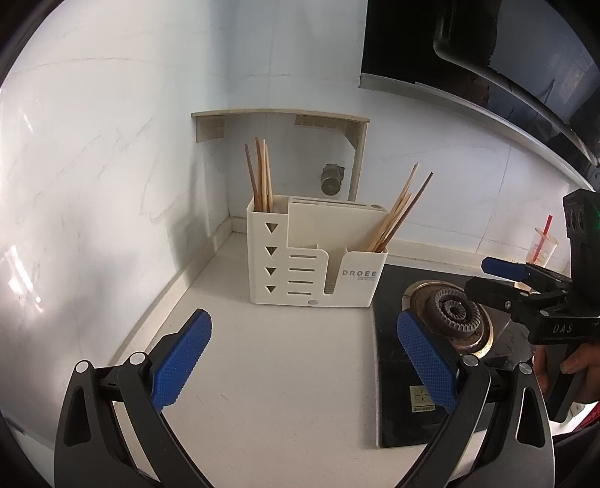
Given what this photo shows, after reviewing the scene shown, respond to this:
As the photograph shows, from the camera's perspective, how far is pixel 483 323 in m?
0.338

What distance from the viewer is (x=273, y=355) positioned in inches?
11.72

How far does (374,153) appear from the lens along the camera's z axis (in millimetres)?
445

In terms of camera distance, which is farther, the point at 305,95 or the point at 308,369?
the point at 305,95

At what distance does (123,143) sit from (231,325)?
0.304 m

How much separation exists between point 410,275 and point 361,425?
0.337 m

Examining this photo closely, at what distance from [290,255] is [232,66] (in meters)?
0.438

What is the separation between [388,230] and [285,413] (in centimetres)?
29.9

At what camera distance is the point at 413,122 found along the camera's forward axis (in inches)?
15.56

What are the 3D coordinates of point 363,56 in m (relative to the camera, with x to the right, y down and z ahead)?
(0.096, -0.313, 0.275)

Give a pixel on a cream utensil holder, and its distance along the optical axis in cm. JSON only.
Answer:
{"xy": [315, 255], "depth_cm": 32.9}

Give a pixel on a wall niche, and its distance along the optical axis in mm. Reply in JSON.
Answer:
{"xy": [281, 157], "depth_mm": 481}

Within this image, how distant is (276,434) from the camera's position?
0.199 m

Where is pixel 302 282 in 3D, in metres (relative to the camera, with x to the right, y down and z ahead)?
(-0.003, 0.054, 0.355)

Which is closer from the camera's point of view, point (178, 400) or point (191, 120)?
point (178, 400)

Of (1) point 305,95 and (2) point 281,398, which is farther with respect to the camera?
(1) point 305,95

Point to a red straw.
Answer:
(547,225)

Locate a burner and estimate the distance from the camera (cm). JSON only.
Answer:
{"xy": [453, 311], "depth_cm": 35.4}

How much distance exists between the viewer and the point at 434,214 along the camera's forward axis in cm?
48.9

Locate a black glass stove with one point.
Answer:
[395, 388]

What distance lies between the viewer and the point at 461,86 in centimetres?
26.6

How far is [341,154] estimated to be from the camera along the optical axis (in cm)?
46.2
